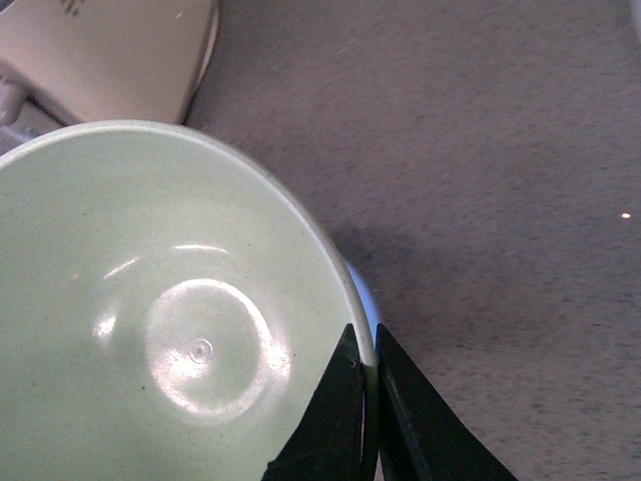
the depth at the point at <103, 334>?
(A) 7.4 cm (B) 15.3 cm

(B) 15.3 cm

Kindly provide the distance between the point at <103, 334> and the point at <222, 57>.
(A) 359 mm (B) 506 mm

(A) 359 mm

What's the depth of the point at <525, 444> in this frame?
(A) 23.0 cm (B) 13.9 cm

(A) 23.0 cm

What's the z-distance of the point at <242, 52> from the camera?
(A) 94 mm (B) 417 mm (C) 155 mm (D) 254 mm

(B) 417 mm

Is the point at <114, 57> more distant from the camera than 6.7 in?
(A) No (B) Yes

(B) Yes

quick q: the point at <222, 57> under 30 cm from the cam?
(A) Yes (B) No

(B) No

